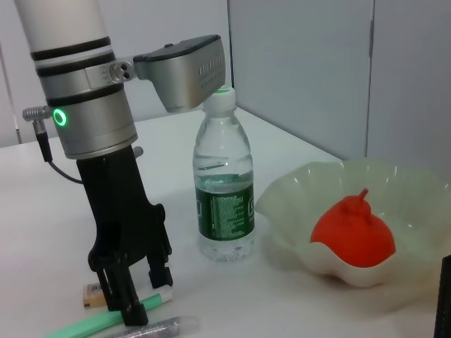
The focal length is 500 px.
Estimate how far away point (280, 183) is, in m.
0.567
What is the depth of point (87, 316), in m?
0.449
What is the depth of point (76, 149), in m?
0.368
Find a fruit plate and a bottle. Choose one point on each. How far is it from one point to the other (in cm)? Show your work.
Fruit plate: pixel (432, 220), depth ≈ 54.1 cm
Bottle: pixel (223, 162), depth ≈ 48.2 cm
Gap in the image plane ≈ 22.9 cm
Depth gap = 54.1 - 48.2 = 5.9 cm
Distance = sqrt(gap in the image plane^2 + depth gap^2) = sqrt(22.9^2 + 5.9^2) = 23.6 cm
